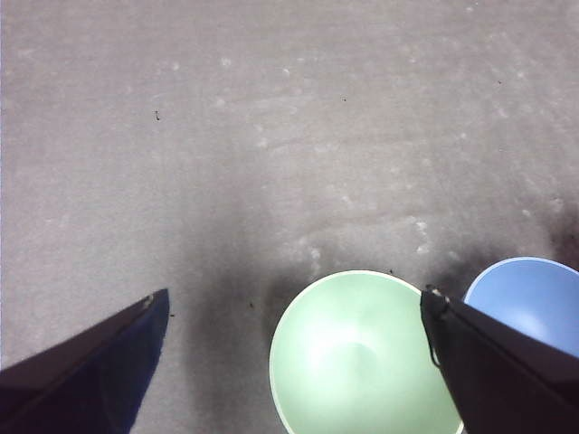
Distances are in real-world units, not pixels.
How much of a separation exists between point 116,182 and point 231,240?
0.146 meters

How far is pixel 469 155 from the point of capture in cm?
51.3

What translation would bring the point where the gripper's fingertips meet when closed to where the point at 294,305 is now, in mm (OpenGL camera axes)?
(-1, -42, -192)

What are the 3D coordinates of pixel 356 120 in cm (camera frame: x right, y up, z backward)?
(7.7, 12.5, -52.7)

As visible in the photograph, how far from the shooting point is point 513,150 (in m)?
0.522

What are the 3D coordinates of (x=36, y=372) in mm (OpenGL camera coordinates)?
(-51, -31, -81)

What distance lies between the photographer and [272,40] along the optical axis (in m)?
0.591

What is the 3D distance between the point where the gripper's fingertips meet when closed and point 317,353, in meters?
0.257

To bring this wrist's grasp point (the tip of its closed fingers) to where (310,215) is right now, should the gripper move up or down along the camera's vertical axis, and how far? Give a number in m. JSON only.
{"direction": "up", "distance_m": 0.029}

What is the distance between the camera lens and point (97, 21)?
1.911 ft

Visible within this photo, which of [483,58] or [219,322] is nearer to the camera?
[219,322]

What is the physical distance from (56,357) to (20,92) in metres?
0.541

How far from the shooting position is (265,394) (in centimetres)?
36.1

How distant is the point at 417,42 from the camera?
0.612m

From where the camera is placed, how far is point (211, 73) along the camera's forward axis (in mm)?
548

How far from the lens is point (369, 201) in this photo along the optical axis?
18.42 inches

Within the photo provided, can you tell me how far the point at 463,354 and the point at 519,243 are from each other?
0.405 m

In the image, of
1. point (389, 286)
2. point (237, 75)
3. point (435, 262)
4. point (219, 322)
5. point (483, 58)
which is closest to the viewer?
point (389, 286)

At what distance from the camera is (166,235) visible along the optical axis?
1.401 feet

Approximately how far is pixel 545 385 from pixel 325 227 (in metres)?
0.370

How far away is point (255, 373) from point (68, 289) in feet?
0.637

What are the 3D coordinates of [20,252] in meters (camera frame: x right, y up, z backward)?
(-0.271, -0.034, -0.405)

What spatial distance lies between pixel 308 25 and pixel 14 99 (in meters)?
0.402

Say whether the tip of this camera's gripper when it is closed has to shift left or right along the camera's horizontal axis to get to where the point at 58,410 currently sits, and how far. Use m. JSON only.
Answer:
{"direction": "left", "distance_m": 0.046}

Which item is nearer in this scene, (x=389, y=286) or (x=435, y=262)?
(x=389, y=286)

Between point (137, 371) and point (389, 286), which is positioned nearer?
point (137, 371)

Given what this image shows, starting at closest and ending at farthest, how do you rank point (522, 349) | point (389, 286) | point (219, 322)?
1. point (522, 349)
2. point (389, 286)
3. point (219, 322)
